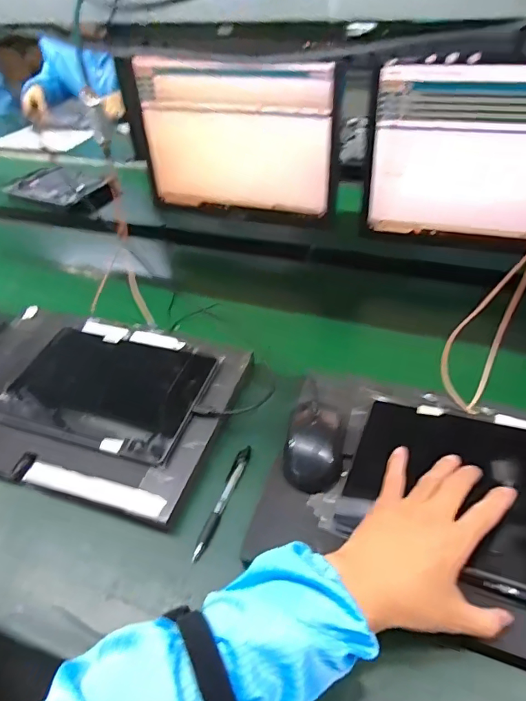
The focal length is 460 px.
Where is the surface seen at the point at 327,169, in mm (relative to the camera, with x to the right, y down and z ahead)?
(107, -299, 761)

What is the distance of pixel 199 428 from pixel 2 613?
261 mm

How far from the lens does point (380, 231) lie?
78.7cm

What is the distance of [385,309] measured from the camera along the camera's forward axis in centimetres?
88.0

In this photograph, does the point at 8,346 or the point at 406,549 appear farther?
the point at 8,346

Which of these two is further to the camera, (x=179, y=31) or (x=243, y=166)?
(x=243, y=166)

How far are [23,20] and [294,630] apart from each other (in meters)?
0.618

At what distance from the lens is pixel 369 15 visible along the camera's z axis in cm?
35.3

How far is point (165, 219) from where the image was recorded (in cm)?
97.9

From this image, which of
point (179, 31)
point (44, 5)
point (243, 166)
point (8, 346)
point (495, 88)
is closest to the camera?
point (179, 31)

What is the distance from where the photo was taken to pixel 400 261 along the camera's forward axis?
2.717 feet

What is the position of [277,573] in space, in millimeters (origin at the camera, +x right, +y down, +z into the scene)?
(11, 167, 345)

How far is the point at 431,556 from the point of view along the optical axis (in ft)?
1.196

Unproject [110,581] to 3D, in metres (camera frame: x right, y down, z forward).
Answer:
(-0.152, 0.230, 0.458)

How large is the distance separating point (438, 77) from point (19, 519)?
2.465 ft

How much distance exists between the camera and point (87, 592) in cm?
45.1

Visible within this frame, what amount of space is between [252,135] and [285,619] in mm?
724

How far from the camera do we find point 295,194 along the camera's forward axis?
0.819 m

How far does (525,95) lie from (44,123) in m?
1.544

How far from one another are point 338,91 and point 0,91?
193.4 cm

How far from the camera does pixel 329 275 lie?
898 millimetres

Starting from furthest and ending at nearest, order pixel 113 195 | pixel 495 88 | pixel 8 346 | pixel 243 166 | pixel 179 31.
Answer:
pixel 113 195, pixel 243 166, pixel 8 346, pixel 495 88, pixel 179 31

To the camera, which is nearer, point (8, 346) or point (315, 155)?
point (8, 346)
